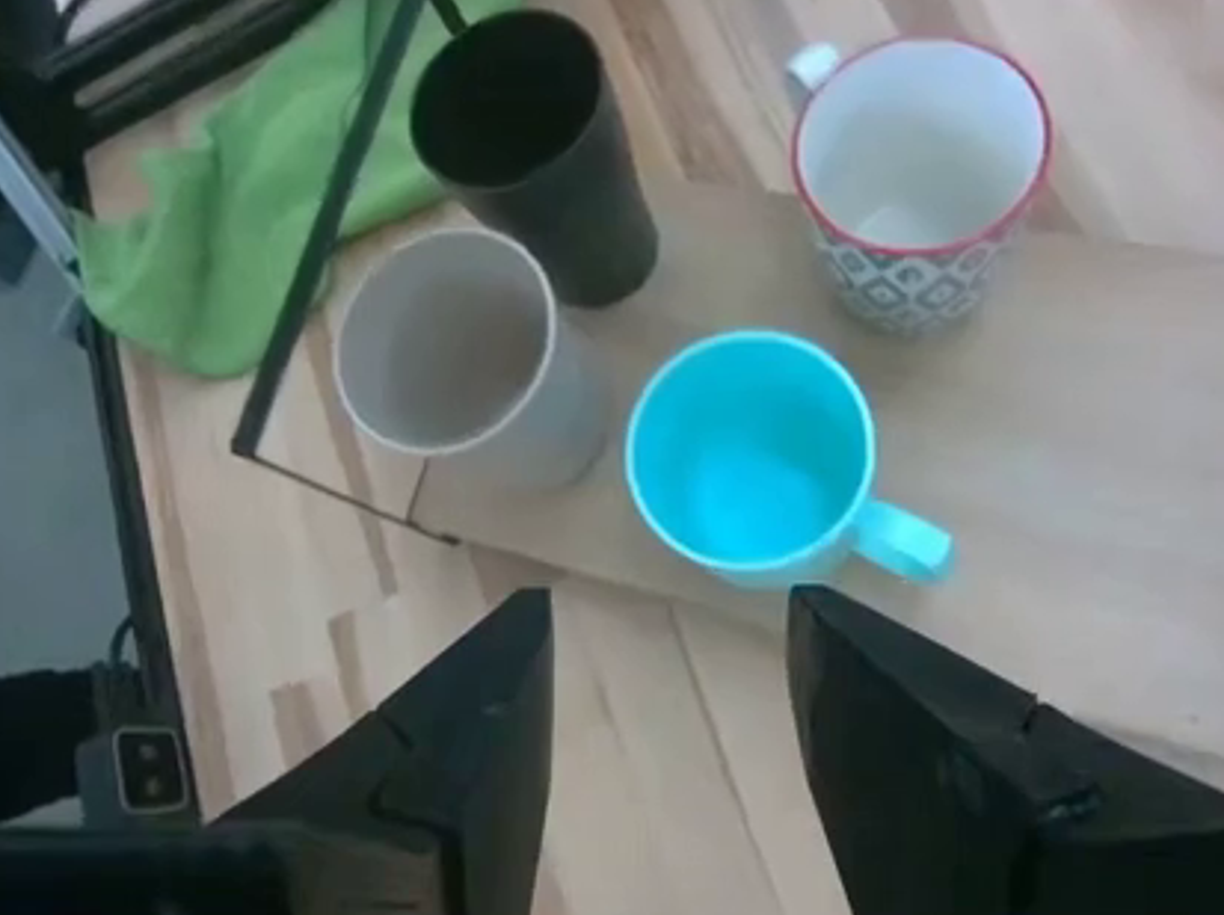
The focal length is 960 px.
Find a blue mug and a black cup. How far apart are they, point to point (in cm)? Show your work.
Blue mug: at (748, 424), depth ≈ 39.9 cm
Black cup: at (520, 134), depth ≈ 40.4 cm
Gap in the image plane ≈ 15.5 cm
Depth gap = 40.4 - 39.9 = 0.5 cm
Distance = √(gap in the image plane² + depth gap²) = √(15.5² + 0.5²) = 15.5 cm
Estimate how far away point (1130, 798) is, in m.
0.059
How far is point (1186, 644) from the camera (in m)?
0.360
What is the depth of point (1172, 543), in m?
0.369
